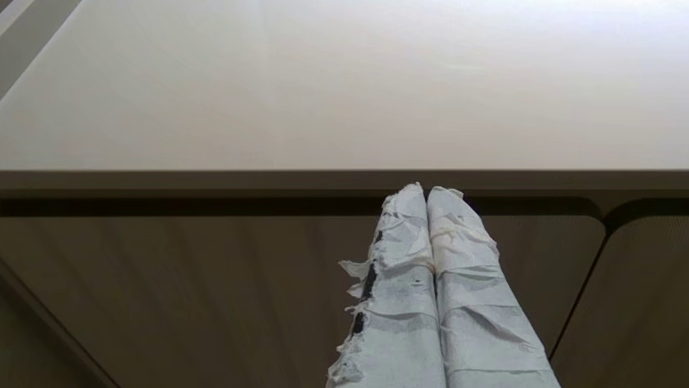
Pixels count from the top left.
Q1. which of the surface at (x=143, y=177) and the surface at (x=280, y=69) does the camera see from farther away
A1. surface at (x=280, y=69)

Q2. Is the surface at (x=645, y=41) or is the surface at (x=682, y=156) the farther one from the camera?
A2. surface at (x=645, y=41)

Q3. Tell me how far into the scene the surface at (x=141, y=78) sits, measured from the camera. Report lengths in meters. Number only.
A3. 0.249

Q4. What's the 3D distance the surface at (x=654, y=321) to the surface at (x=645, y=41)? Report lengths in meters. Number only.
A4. 0.138

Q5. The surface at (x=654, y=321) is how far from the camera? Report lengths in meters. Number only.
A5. 0.252

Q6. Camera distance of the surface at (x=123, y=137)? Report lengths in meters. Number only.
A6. 0.222

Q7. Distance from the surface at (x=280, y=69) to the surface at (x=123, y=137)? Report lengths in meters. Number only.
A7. 0.074

